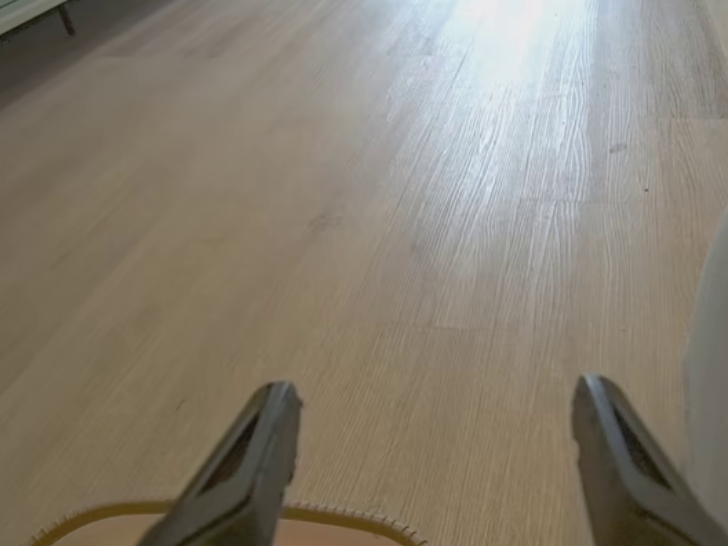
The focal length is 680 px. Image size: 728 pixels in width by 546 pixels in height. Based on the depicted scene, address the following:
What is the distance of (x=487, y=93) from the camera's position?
4.183 ft

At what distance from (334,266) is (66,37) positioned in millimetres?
1381

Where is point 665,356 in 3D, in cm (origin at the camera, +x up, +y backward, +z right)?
(-9.1, -71.0, 32.5)

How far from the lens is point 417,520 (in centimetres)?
59.6

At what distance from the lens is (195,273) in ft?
3.092

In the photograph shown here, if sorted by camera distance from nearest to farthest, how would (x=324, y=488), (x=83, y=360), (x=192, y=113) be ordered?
(x=324, y=488), (x=83, y=360), (x=192, y=113)

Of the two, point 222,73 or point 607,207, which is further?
point 222,73

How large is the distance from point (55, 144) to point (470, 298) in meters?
0.924

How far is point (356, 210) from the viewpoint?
101.5 cm

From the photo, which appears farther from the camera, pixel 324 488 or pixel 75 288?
pixel 75 288

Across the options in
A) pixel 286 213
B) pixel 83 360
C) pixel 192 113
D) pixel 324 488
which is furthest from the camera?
pixel 192 113

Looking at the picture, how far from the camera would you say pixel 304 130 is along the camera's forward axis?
1.251m

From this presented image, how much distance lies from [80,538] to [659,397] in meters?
0.528

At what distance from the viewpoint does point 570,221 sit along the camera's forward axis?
0.921 meters

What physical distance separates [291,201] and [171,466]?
19.07 inches

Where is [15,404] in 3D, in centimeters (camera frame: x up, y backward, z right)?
(-14.8, -79.6, -38.5)

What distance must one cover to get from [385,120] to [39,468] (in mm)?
797

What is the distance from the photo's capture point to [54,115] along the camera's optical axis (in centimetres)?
147.1

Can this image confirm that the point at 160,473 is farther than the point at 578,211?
No

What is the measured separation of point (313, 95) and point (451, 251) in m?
0.604

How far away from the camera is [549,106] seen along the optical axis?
47.08 inches

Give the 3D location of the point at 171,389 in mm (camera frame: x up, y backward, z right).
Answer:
(-129, -772, -208)

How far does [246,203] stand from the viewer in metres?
1.072
